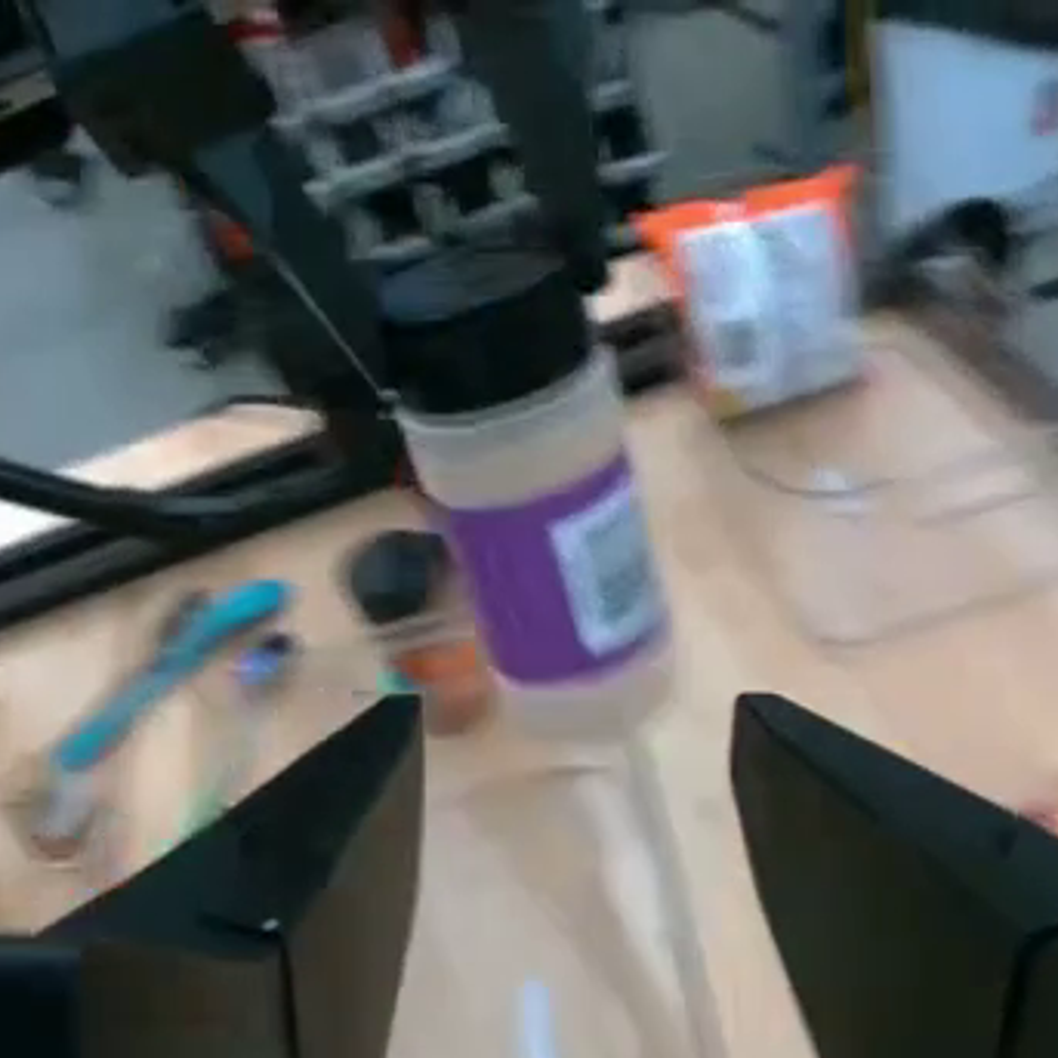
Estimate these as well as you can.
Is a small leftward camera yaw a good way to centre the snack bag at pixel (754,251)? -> no
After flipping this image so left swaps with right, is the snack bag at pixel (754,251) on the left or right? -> left
